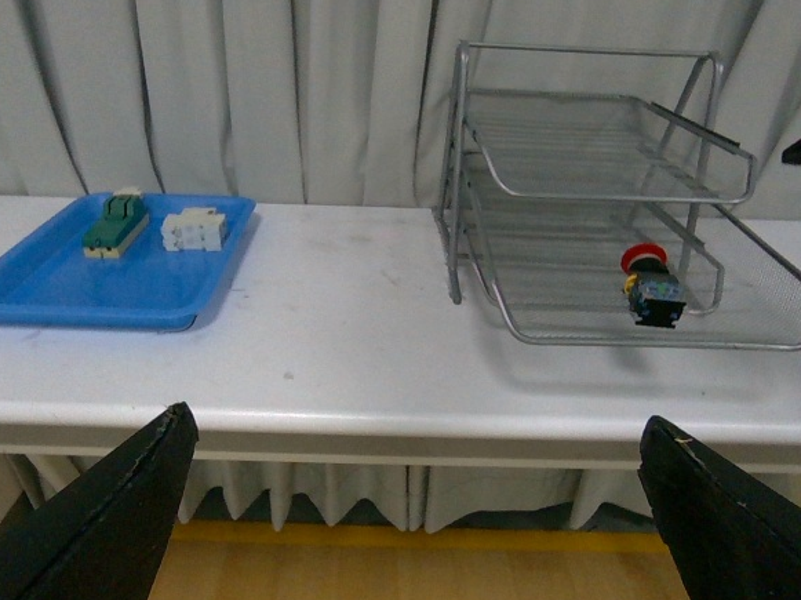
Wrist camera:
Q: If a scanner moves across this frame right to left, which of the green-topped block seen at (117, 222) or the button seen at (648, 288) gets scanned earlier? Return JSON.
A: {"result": "the button"}
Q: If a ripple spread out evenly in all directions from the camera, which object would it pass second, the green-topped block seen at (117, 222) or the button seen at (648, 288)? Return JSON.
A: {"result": "the green-topped block"}
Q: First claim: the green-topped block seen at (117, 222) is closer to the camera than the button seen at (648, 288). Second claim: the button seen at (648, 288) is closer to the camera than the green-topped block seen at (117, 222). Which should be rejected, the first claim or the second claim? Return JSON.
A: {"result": "the first claim"}
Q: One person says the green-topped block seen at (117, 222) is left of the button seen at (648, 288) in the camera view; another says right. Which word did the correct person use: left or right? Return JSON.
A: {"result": "left"}
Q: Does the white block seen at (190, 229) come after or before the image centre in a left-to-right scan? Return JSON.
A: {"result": "before"}
